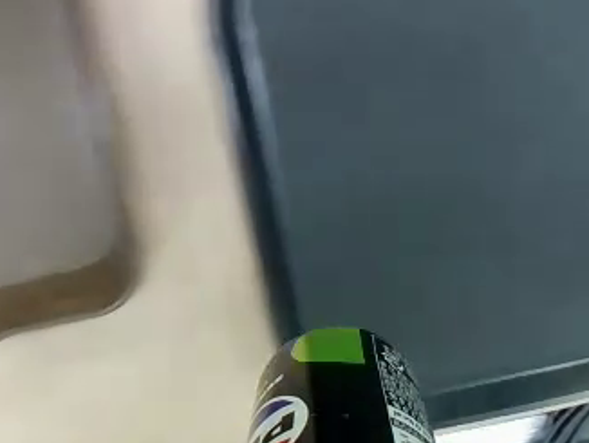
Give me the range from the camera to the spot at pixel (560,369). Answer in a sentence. As far as I can tell, the spot at pixel (560,369) is 31.6 cm from the camera.
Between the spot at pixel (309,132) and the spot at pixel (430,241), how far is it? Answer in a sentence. Between the spot at pixel (430,241) and the spot at pixel (309,132), the distance is 7.6 cm.
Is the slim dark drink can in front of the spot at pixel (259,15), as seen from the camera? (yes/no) Yes.
